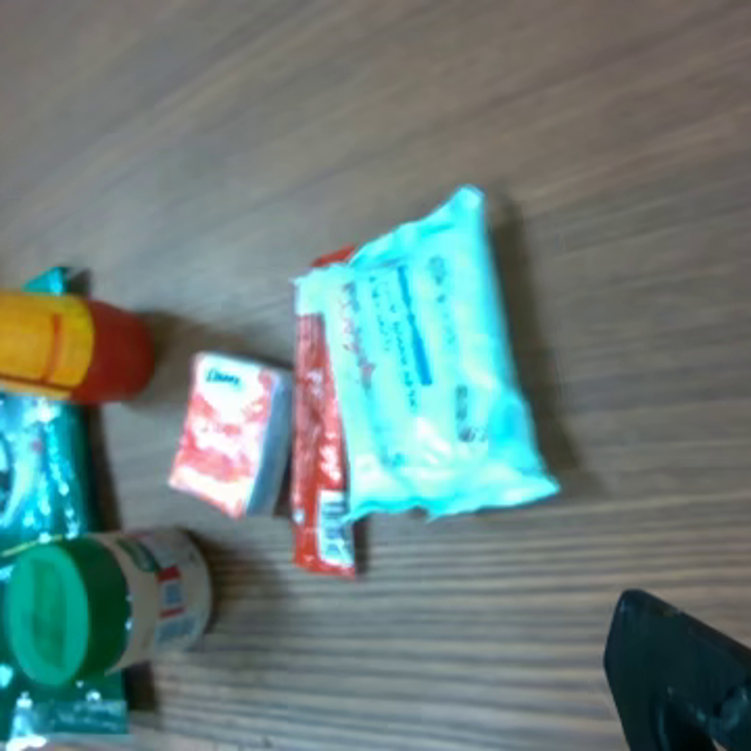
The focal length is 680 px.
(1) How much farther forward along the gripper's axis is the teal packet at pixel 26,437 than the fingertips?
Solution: I'd say 30.9 centimeters.
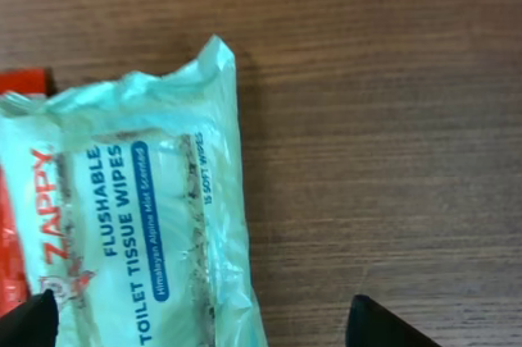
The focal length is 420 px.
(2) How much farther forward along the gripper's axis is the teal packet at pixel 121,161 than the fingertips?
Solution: I'd say 3.6 centimeters.
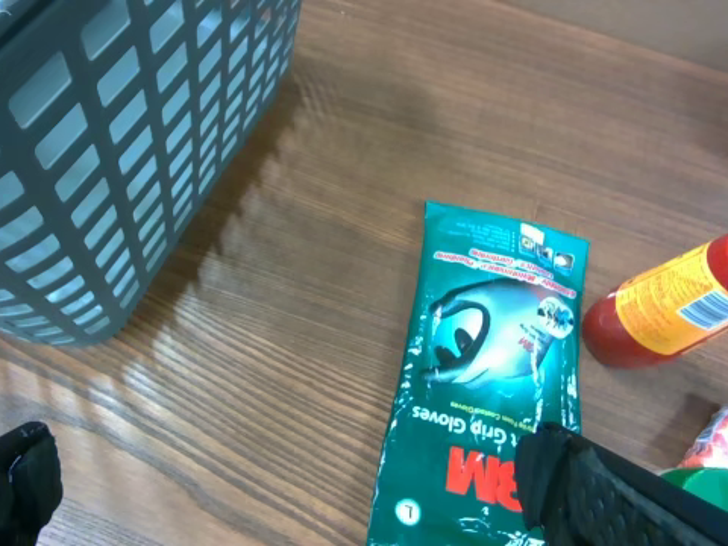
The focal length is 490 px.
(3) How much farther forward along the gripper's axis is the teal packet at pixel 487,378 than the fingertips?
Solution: I'd say 21.5 centimeters.
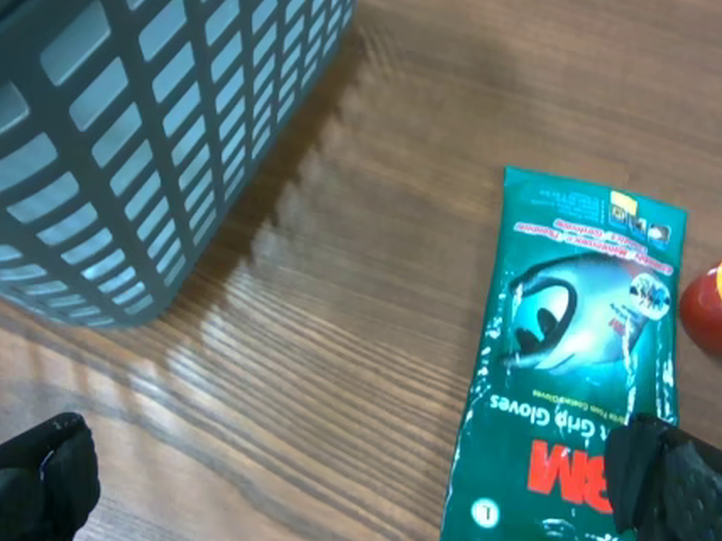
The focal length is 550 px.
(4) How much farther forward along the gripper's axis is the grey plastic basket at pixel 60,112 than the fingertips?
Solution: I'd say 9.6 centimeters.
